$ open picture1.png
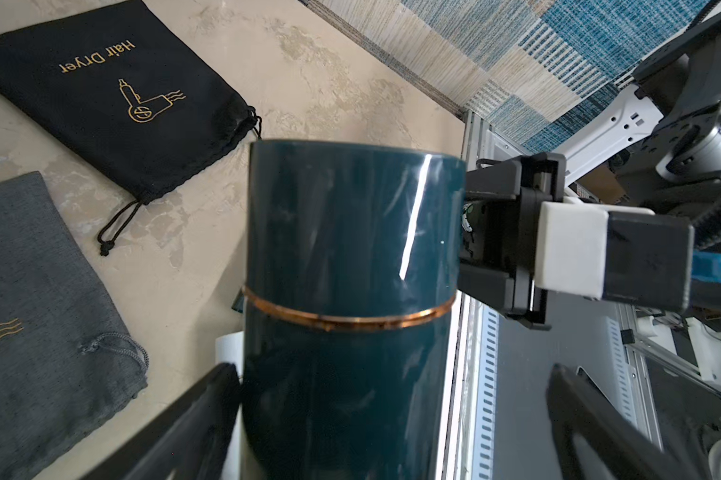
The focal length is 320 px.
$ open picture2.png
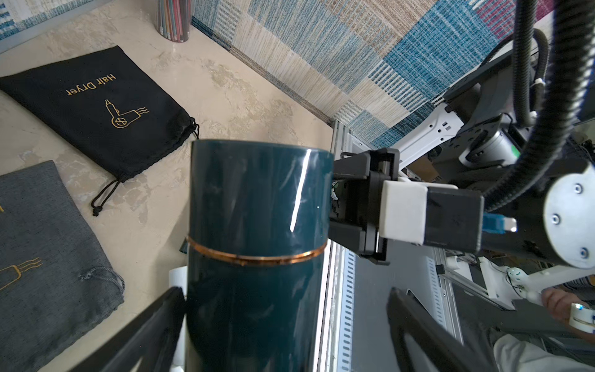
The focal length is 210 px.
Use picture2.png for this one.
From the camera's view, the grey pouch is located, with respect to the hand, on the left.
